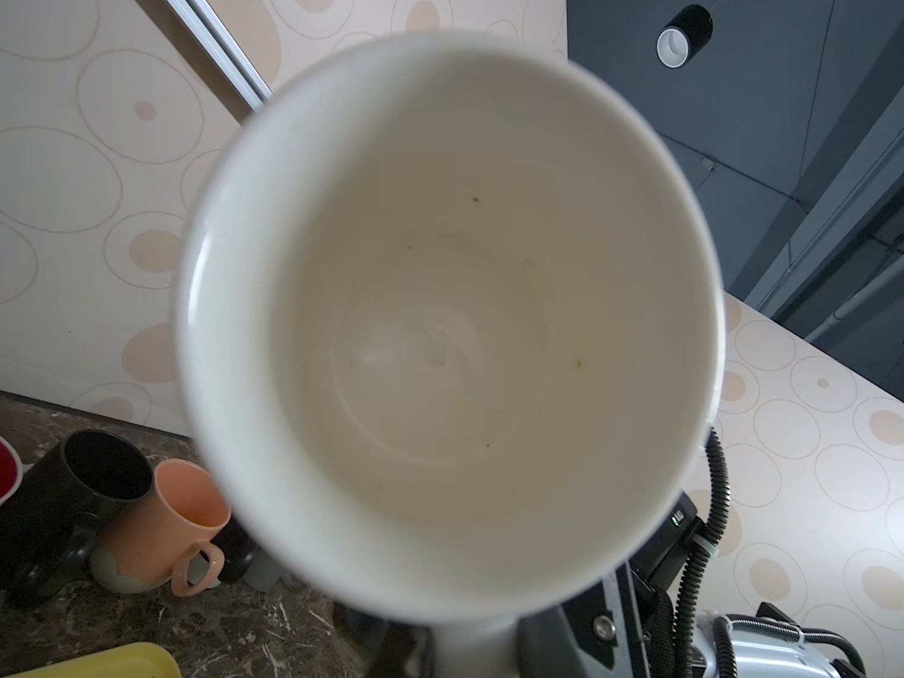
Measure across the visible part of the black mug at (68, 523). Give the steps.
Physical span ≈ 7.4 cm
Opposite edges: (22, 484), (94, 545)
Span in the image = √((94 − 22)² + (545 − 484)²) = 94 px
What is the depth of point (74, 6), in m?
0.346
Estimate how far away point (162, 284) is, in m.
0.526
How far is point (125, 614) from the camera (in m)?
0.377
